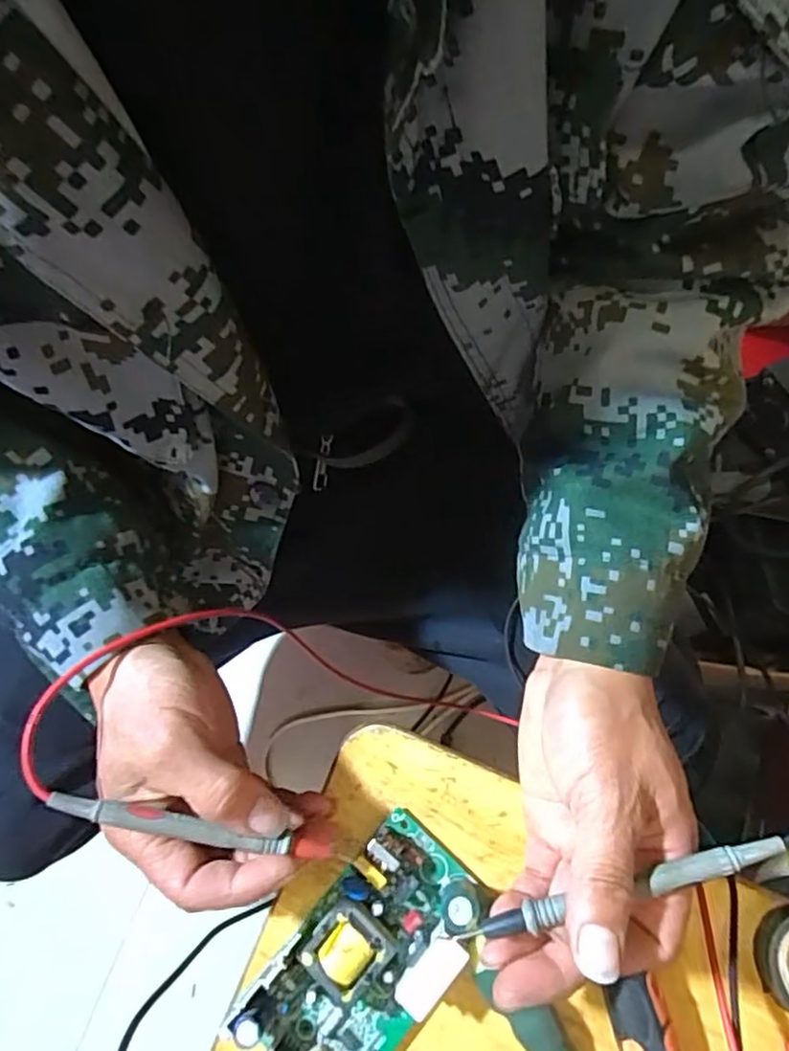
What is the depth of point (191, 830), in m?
0.291
